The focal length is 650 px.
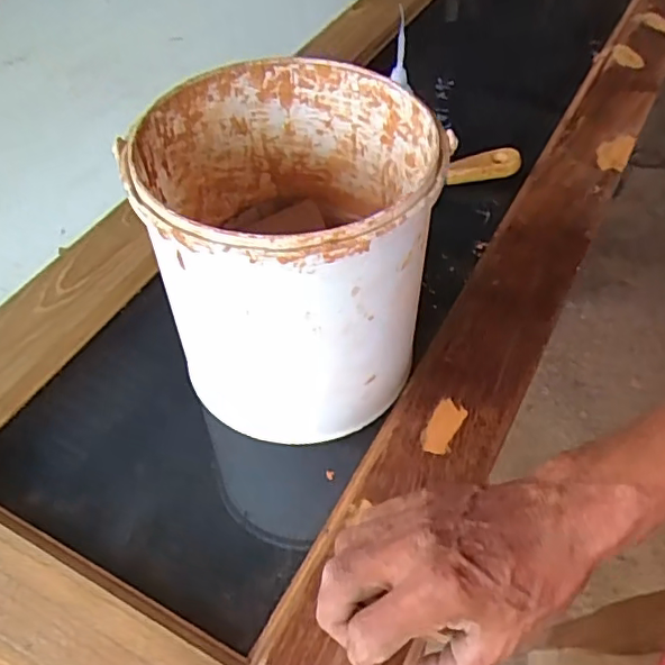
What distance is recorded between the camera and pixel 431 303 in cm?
54.5

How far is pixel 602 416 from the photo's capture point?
1.52 metres

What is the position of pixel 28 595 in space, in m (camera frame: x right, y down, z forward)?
(-0.179, 0.155, 0.384)

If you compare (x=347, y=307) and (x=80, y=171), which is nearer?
(x=347, y=307)

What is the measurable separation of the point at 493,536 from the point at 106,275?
0.38m

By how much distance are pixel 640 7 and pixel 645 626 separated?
0.78 metres

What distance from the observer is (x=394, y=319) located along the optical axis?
16.00 inches

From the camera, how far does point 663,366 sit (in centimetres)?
165.0

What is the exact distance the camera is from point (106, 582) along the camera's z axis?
0.39 m

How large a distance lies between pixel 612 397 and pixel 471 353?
1.20 m

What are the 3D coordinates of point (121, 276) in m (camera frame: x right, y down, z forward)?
(-0.176, -0.046, 0.545)

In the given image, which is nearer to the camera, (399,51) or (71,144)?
(399,51)

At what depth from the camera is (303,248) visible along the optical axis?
31.6 centimetres

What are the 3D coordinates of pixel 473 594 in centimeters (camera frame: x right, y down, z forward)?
(6.7, 12.5, 31.0)

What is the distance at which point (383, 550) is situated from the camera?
1.102ft

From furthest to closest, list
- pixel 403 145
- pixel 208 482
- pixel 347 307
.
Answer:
pixel 208 482
pixel 403 145
pixel 347 307

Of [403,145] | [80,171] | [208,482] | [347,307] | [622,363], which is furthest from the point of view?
[622,363]

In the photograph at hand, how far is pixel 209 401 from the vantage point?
47.2cm

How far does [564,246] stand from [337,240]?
31.8cm

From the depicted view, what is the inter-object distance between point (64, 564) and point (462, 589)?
0.794ft

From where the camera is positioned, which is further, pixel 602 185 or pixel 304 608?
pixel 602 185

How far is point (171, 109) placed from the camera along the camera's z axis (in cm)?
40.5

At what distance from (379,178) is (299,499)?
0.30 meters
